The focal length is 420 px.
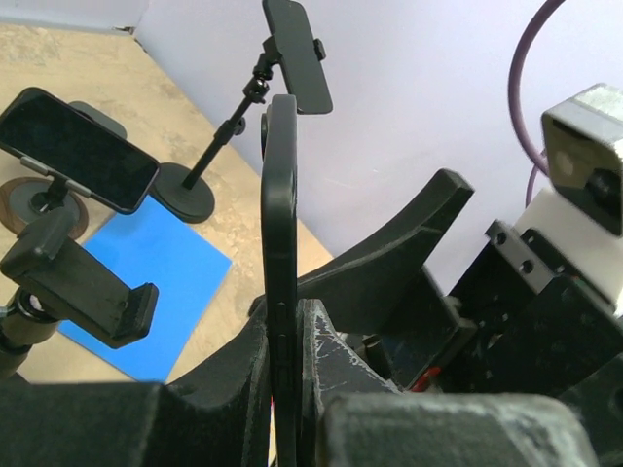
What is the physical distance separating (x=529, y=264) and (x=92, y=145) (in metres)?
0.437

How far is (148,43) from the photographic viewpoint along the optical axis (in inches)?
35.88

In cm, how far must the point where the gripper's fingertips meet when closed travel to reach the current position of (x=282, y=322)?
4.6

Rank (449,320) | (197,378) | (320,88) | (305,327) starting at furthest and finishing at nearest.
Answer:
1. (320,88)
2. (449,320)
3. (305,327)
4. (197,378)

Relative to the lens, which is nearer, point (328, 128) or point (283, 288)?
point (283, 288)

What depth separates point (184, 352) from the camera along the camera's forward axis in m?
0.491

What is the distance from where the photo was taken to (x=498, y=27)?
66.9 cm

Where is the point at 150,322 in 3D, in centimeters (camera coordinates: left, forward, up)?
(8.6, 22.5, -4.8)

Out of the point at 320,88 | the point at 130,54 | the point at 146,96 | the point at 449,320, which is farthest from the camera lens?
the point at 130,54

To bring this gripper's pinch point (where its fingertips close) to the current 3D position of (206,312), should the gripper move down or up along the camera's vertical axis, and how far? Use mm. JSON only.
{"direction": "down", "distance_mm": 78}

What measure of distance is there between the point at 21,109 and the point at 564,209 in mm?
472

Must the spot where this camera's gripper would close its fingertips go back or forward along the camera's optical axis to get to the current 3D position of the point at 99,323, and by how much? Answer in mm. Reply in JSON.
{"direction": "forward", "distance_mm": 62}

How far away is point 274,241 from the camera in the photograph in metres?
0.091

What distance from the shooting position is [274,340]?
0.347 feet

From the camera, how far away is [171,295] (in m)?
0.519

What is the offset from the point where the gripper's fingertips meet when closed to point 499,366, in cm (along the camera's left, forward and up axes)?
(-7.9, 1.3, -2.5)

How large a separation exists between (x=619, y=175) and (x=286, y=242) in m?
0.109

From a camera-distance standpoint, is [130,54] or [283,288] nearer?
[283,288]

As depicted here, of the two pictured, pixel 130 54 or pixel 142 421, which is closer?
pixel 142 421

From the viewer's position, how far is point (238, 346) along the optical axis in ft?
0.331

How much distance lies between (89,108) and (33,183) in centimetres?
11.0

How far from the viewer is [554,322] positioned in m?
0.146

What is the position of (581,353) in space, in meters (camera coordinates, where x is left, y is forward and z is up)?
(-0.089, 0.135, -0.040)

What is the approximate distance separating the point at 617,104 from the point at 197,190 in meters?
0.601

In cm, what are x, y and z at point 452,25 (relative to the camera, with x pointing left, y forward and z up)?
(-23.4, 69.3, 34.6)

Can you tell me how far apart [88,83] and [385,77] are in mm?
502

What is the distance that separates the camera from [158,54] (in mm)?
913
